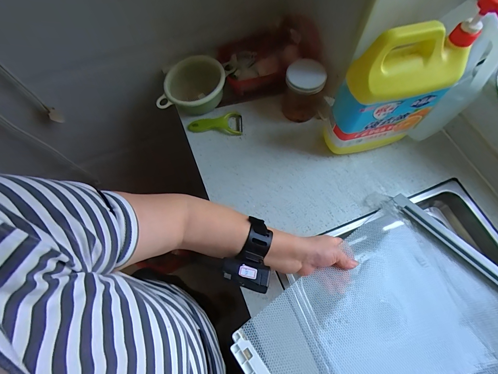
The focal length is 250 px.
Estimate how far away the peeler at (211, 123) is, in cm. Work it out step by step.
Edges: (187, 126), (242, 126)
Actual span ≈ 13.2 cm
Span in the image = 242 − 187 = 55 px
Depth = focal length × actual span ÷ span in the image = 250 × 13.2 ÷ 55 = 60.0 cm
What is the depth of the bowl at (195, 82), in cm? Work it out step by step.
Edges: (163, 83), (225, 83)
Actual span ≈ 14.8 cm
Span in the image = 225 − 163 = 62 px
Depth = focal length × actual span ÷ span in the image = 250 × 14.8 ÷ 62 = 59.7 cm
